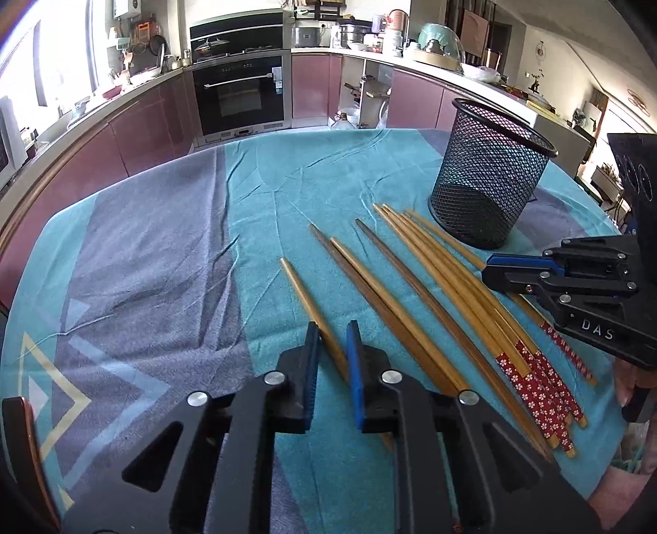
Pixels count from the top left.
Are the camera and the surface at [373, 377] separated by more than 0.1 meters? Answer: no
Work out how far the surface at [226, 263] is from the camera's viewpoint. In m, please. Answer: It's about 0.153 meters away.
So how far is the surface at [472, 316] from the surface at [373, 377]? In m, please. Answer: Around 0.089 meters.
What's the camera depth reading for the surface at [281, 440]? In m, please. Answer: 0.091 meters, roughly.
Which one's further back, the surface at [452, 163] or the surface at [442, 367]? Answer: The surface at [452, 163] is further.
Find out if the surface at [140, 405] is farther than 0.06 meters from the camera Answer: yes
